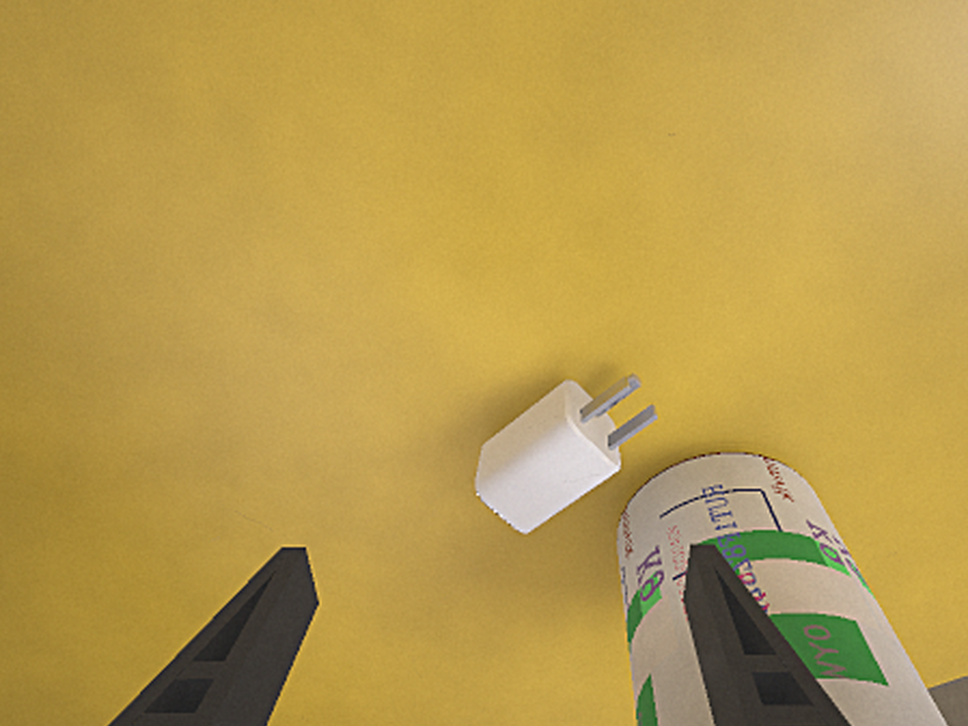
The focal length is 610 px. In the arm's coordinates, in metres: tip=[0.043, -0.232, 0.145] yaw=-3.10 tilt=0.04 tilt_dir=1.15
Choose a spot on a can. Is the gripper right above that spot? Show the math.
Can: at (824, 634)
Spot straight below the gripper: (523, 381)
Gap right in the image ≈ 0.073 m
Gap up in the image ≈ -0.024 m
Image right, in the arm's axes = (cos(yaw), sin(yaw)) = (cos(-3.10), sin(-3.10)) = (-0.999, -0.042)
Image up, in the arm's axes = (-sin(yaw), cos(yaw)) = (0.042, -0.999)
Move = gap right × image right + gap up × image up = 0.073 × (-0.999, -0.042) + (-0.024) × (0.042, -0.999) = (-0.074, 0.021) m
New position = tip + move = (0.043, -0.232) + (-0.074, 0.021) = (-0.031, -0.211) m
Length of the move = √((-0.074)² + 0.021²) = 0.077 m
Lined up (within 0.02 m)? 0.077 ≥ 0.02, so no
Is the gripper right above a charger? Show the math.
Charger: at (555, 453)
Spot straight below the gripper: (523, 381)
Gap right in the image ≈ 0.011 m
Gap up in the image ≈ -0.007 m
Image right, in the arm's axes = (cos(yaw), sin(yaw)) = (cos(-3.10), sin(-3.10)) = (-0.999, -0.042)
Image up, in the arm's axes = (-sin(yaw), cos(yaw)) = (0.042, -0.999)
Move = gap right × image right + gap up × image up = 0.011 × (-0.999, -0.042) + (-0.007) × (0.042, -0.999) = (-0.011, 0.007) m
New position = tip + move = (0.043, -0.232) + (-0.011, 0.007) = (0.032, -0.225) m
Length of the move = √((-0.011)² + 0.007²) = 0.013 m
Lined up (within 0.02 m)? 0.013 < 0.02, so yes
